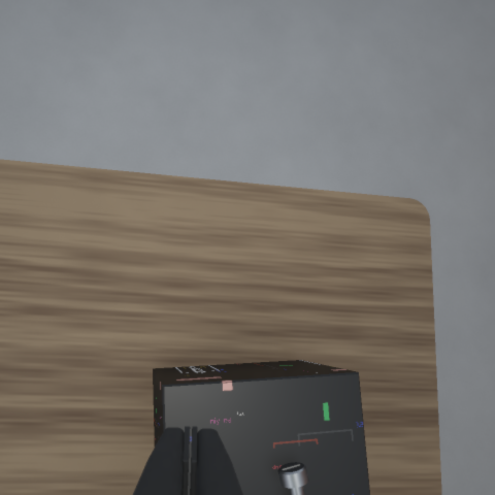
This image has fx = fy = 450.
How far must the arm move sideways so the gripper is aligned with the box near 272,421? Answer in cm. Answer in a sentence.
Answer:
The left/right gap between the gripper fingers and the box near 272,421 measures 3.4 cm right.
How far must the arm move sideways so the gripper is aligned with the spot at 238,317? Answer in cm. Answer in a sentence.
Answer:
The left/right gap between the gripper fingers and the spot at 238,317 measures 2.6 cm right.
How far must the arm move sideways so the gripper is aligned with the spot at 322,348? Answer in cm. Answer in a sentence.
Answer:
The left/right gap between the gripper fingers and the spot at 322,348 measures 7.7 cm right.
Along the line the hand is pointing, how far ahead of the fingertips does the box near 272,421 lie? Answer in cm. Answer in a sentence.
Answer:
Only counting the approach direction, the box near 272,421 is forward of the fingertip plane by 3.3 cm.
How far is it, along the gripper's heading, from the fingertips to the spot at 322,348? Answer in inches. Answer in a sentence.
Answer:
Depth-wise, along the approach, the spot at 322,348 lies in front of the fingers by 4.5 in.
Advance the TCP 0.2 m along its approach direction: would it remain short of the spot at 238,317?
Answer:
Nope.
